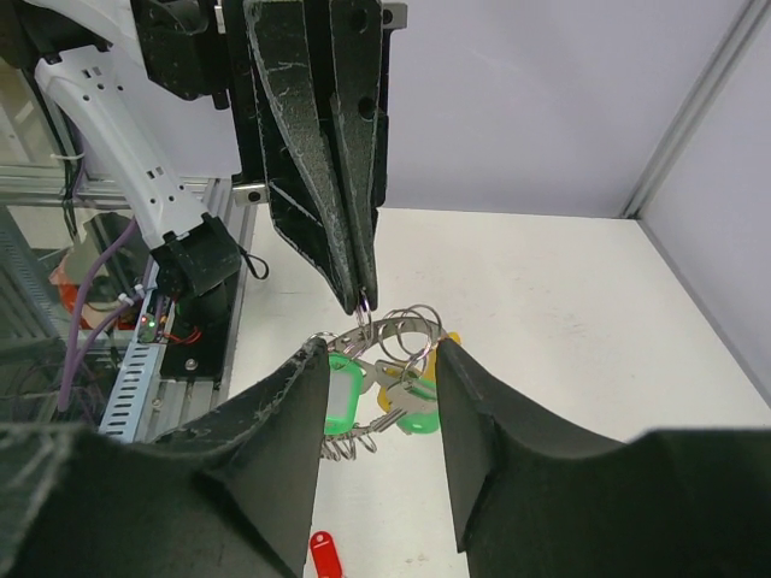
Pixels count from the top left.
- If the photo is revealed on screen with an upward wipe, which of the red-tag key located at 322,544 or the green tag located at 346,376 shows up first?
- the red-tag key
- Were the photo printed and hung upside down on a wall, which of the green tag located at 346,376 or the red-tag key located at 322,544 would be seen nearer the floor?
- the green tag
